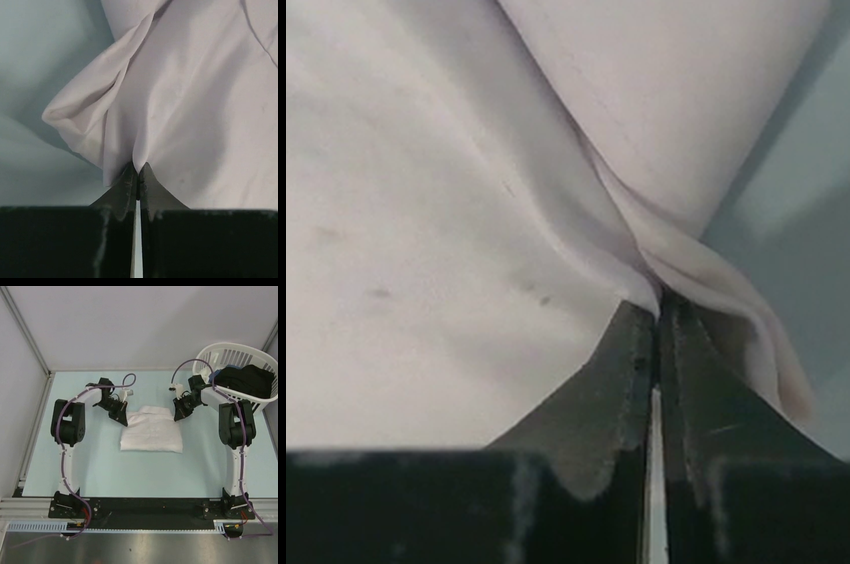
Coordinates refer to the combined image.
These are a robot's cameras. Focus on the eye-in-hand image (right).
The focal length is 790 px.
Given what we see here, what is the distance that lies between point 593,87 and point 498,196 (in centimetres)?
2.7

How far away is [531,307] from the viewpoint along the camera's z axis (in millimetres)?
150

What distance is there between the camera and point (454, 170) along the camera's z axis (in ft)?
0.479

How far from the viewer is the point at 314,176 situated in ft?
0.519

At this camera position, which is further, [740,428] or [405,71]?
[405,71]

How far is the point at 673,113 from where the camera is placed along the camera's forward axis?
12.7 cm

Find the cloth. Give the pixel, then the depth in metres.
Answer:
[313, 139], 0.155 metres

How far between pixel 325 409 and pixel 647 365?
0.099 meters

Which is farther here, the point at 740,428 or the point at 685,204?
the point at 685,204

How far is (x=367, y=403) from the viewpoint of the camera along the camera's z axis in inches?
7.01

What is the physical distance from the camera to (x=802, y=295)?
138 millimetres

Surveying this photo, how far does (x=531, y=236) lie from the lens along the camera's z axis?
14.4cm

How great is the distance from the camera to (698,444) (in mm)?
82

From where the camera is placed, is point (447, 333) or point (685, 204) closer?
point (685, 204)

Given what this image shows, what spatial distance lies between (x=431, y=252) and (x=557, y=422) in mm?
73

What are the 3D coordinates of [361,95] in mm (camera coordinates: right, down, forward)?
(-38, -34, 148)

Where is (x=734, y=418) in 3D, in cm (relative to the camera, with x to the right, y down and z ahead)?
(1.9, 1.5, 8.9)
